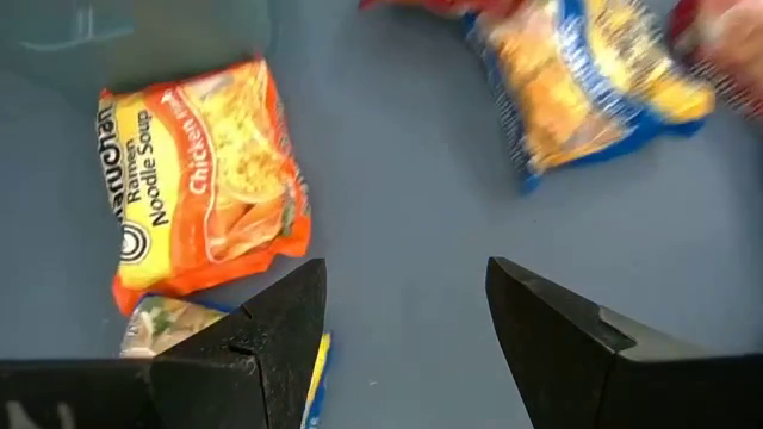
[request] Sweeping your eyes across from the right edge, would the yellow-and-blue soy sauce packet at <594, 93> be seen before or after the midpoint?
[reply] before
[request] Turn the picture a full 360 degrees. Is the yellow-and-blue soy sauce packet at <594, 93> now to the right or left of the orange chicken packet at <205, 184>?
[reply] right
